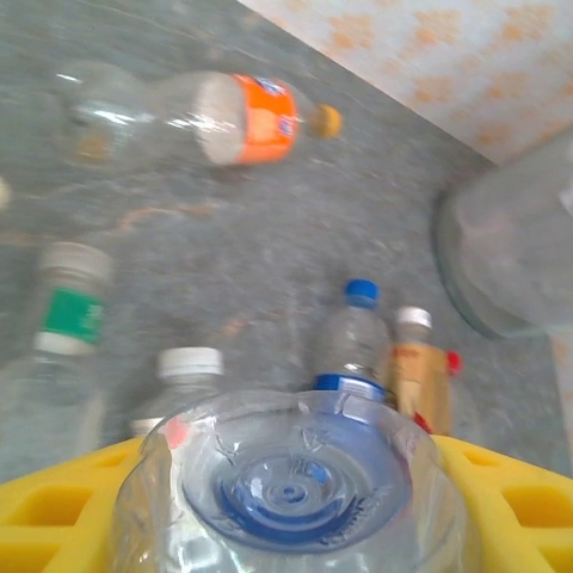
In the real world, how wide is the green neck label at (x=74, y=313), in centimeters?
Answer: My estimate is 2.8 cm.
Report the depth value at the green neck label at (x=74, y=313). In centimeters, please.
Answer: Approximately 26.0 cm.
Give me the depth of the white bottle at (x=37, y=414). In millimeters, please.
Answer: It's 278 mm away.
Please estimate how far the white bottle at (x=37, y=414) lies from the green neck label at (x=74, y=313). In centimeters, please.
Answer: I get 7.1 cm.
